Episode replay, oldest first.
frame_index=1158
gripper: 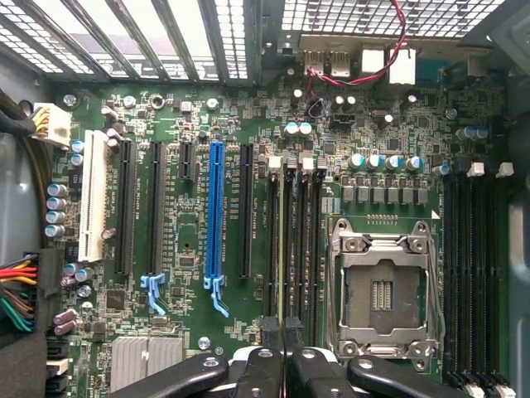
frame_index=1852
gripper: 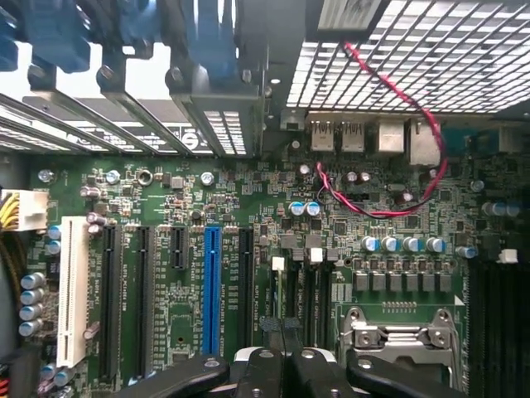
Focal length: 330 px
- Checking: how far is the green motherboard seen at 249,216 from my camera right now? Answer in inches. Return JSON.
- {"answer_in": 8.1}
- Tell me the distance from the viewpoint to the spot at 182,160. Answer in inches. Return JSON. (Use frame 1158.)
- {"answer_in": 8.8}
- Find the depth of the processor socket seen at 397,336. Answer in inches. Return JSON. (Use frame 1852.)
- {"answer_in": 7.8}
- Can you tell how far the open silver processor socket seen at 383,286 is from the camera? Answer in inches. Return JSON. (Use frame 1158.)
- {"answer_in": 8.9}
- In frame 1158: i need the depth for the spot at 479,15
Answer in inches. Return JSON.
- {"answer_in": 7.0}
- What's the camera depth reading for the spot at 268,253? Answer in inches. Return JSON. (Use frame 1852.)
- {"answer_in": 8.0}
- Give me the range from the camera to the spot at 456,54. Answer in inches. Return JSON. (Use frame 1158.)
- {"answer_in": 8.5}
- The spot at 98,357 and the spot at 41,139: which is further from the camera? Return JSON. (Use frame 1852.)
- {"answer": "spot at 98,357"}
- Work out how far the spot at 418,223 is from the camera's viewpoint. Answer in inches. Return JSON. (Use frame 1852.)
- {"answer_in": 8.1}
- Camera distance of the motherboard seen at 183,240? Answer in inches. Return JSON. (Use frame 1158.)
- {"answer_in": 8.9}
